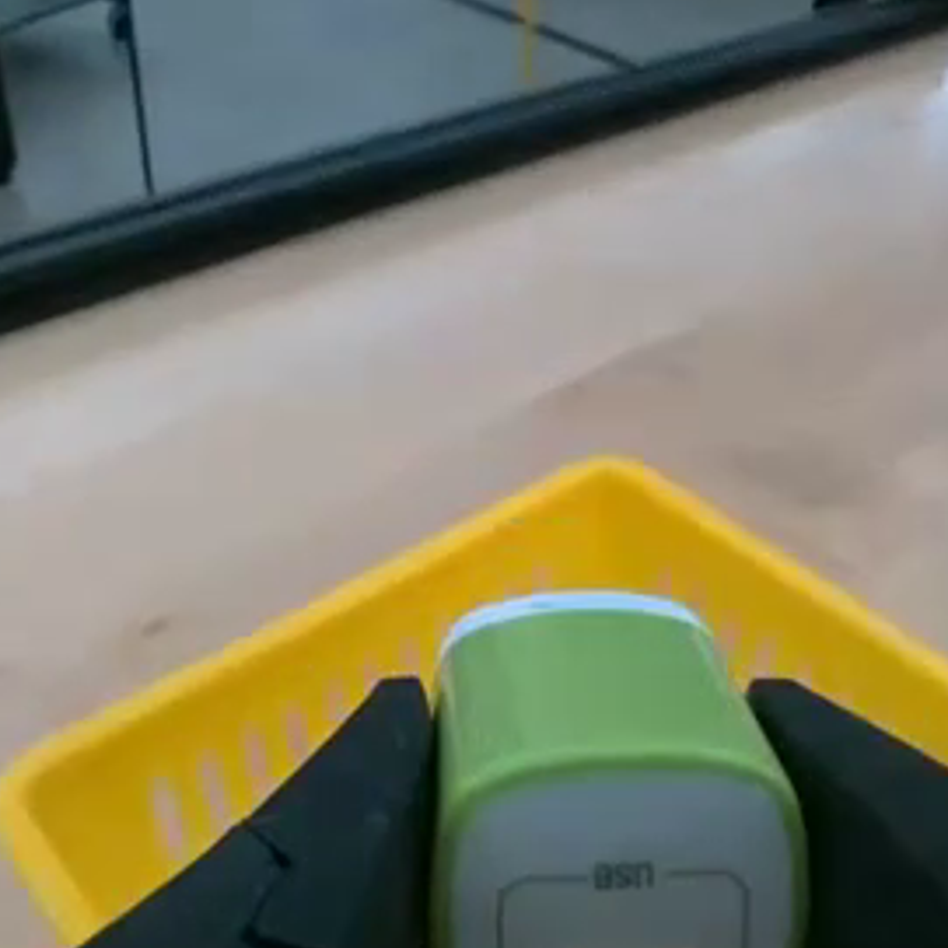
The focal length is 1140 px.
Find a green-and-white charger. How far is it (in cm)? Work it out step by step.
Location: (606, 855)
Edge pixels: (435, 834), (802, 834)
Apparent size = 802 - 435 = 367 px
Real size ≈ 2.8 cm
Distance = focal length · real size / apparent size = 1140 · 2.8 / 367 = 8.7 cm
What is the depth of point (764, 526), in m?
0.271
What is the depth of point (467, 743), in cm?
9.0
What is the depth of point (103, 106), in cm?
253.1
